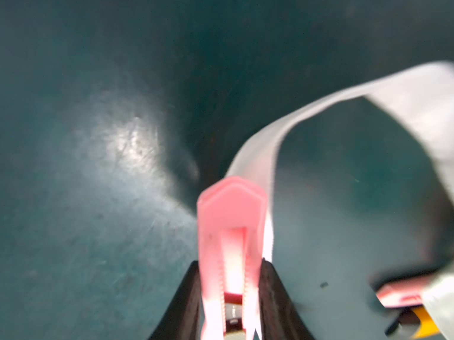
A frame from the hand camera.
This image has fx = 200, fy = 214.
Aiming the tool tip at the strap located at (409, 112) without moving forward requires 8.7 cm to the right and 6.5 cm up.
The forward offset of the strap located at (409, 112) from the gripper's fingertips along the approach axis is 3.4 cm.
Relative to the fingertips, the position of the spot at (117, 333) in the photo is lower.
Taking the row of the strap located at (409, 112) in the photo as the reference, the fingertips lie below it.
